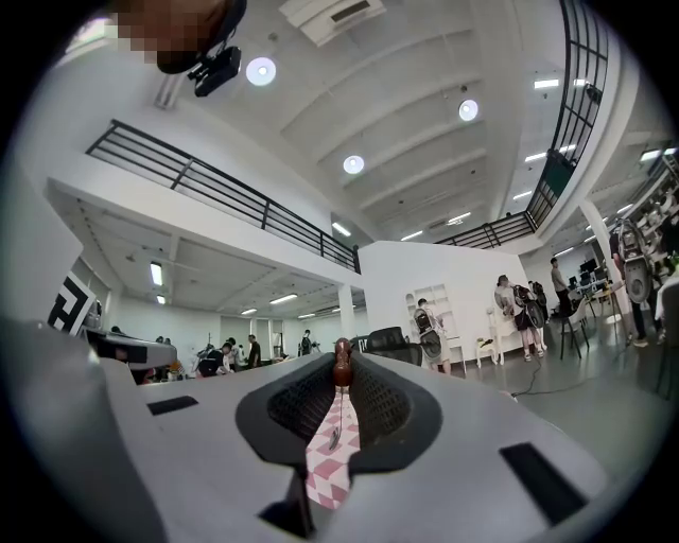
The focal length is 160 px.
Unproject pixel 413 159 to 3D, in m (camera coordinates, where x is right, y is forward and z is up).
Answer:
(2.449, 4.690, 3.990)

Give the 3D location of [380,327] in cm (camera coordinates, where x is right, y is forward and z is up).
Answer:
(95.5, 399.2, -141.7)

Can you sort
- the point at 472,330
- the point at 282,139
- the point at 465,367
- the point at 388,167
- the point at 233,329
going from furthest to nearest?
the point at 233,329 → the point at 388,167 → the point at 282,139 → the point at 472,330 → the point at 465,367

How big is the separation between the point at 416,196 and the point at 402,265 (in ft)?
13.385

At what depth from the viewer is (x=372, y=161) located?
4.766 m

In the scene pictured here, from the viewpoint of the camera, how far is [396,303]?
3881 mm

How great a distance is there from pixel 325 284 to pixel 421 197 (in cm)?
560.6

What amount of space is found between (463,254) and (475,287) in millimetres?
850

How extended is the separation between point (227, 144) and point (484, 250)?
600.6 cm

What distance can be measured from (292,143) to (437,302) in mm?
5779

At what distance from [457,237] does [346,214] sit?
401.8 centimetres

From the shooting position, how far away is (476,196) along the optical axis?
597.3 centimetres

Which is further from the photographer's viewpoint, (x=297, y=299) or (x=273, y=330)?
(x=273, y=330)

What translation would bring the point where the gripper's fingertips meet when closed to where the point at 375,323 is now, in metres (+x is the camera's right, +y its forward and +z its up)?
(0.845, 4.015, -1.316)

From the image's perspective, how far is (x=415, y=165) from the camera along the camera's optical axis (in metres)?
4.901

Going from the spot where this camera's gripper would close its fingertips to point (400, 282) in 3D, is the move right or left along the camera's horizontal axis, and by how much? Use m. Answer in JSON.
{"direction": "right", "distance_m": 1.463}

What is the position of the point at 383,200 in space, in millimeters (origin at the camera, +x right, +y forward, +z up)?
(1695, 6364, 3055)

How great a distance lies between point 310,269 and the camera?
9.972 ft

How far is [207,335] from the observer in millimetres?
4859

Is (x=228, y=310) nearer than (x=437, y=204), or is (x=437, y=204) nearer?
(x=228, y=310)

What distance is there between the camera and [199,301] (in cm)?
445.7

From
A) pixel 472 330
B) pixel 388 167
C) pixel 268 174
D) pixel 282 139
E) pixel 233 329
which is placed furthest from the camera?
pixel 233 329

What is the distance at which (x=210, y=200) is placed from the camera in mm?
1930

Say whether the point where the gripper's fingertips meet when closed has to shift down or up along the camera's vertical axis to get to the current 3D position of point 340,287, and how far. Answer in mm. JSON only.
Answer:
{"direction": "down", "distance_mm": 323}

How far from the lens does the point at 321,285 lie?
468.3 cm

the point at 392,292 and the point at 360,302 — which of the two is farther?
the point at 360,302

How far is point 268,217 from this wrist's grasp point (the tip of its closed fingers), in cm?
316.8
